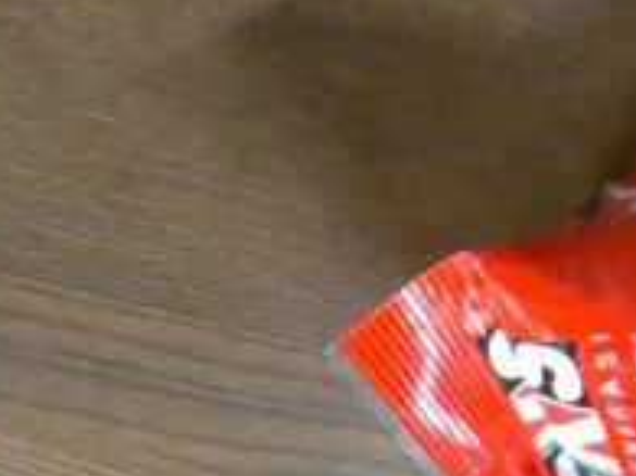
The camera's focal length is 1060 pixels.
Seen from the camera, the point at (x=487, y=17) lies at a depth of 0.23 m.
The point at (x=53, y=265) is at a depth of 0.24 m.
The distance from the camera to the point at (x=605, y=180) comes out to 0.24 m.
The range from the camera to the point at (x=539, y=174) is 0.24 m.
The z-distance from the camera to the point at (x=556, y=461) is 0.20 m.
Straight-line distance, the point at (x=53, y=265) to the point at (x=556, y=461): 0.12 m.
In the real scene, the point at (x=138, y=128) and the point at (x=605, y=180) are separated by 0.10 m, point to point.
